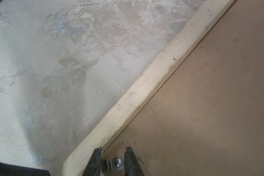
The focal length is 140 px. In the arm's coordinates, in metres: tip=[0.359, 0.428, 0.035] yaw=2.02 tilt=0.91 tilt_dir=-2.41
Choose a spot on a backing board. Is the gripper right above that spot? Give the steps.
Backing board: at (238, 84)
Spot straight below the gripper: (116, 156)
Offset right in the image ≈ 0.087 m
Offset up in the image ≈ 0.042 m
Image right, in the arm's axes = (cos(yaw), sin(yaw)) = (cos(2.02), sin(2.02)) = (-0.434, 0.901)
Image up, in the arm's axes = (-sin(yaw), cos(yaw)) = (-0.901, -0.434)
Move = offset right · image right + offset up · image up = 0.087 · (-0.434, 0.901) + 0.042 · (-0.901, -0.434) = (-0.076, 0.060) m
Goal = tip + move = (0.359, 0.428) + (-0.076, 0.060) = (0.283, 0.488) m
Length of the move = √((-0.076)² + 0.060²) = 0.097 m
Lined up (within 0.02 m)? 0.097 ≥ 0.02, so no
